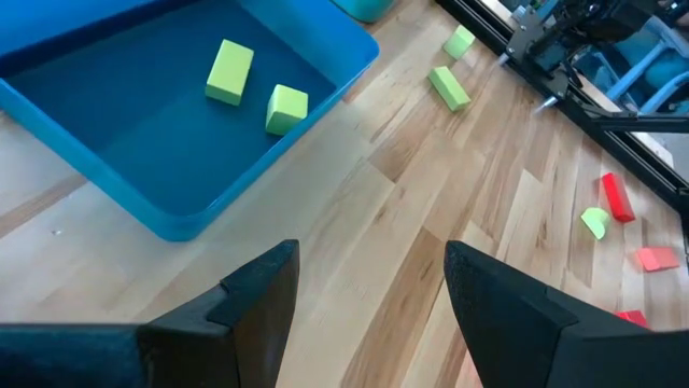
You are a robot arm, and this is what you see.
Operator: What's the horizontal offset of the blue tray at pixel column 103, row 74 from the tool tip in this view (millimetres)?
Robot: left by 201
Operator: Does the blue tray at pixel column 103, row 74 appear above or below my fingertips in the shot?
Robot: above
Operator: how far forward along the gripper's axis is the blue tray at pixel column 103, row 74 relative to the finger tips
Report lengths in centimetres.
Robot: 19.0
